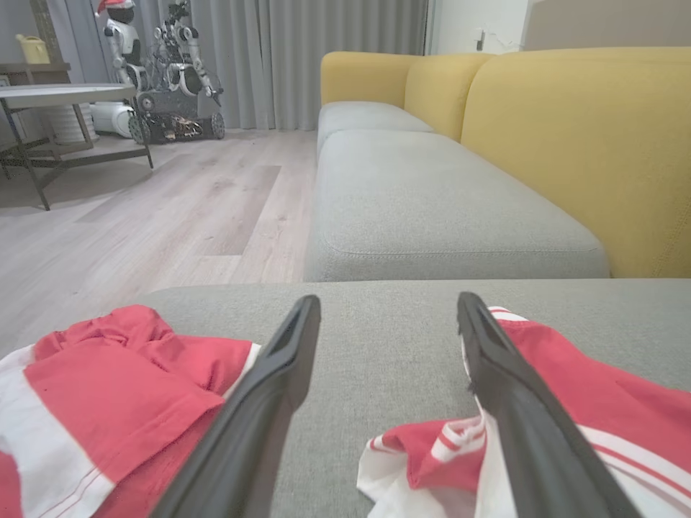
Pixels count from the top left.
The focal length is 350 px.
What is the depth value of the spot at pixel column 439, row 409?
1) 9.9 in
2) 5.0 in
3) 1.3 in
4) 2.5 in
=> 1) 9.9 in
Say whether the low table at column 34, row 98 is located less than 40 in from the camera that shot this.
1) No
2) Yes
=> 1) No
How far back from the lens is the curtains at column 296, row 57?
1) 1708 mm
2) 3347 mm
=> 2) 3347 mm
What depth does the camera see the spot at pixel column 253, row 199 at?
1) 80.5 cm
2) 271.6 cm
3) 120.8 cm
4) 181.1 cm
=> 4) 181.1 cm
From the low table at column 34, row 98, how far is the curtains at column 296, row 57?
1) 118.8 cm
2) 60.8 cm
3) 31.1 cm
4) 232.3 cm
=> 4) 232.3 cm
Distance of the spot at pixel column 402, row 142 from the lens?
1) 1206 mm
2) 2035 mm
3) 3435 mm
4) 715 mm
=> 1) 1206 mm
